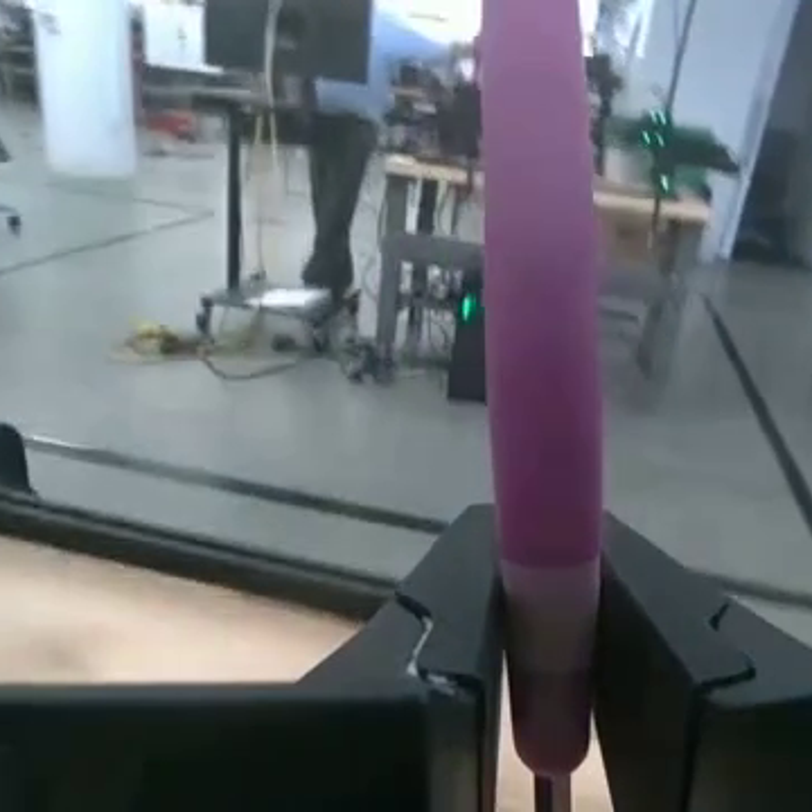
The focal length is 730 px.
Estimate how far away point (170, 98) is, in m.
3.62
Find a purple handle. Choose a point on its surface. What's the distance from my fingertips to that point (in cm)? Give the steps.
Where the fingertips would meet: at (542, 534), depth ≈ 10.9 cm
Purple handle: at (546, 562), depth ≈ 7.8 cm
Ahead = object depth - fingertip depth = 7.8 - 10.9 = -3.1 cm
Right of the fingertips ≈ -0.2 cm
Down from the fingertips ≈ -0.2 cm
Distance = sqrt(ahead^2 + right^2 + down^2) = sqrt((-3.1)^2 + (-0.2)^2 + (-0.2)^2) = 3.1 cm
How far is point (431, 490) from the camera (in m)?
2.29
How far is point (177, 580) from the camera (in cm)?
42.5
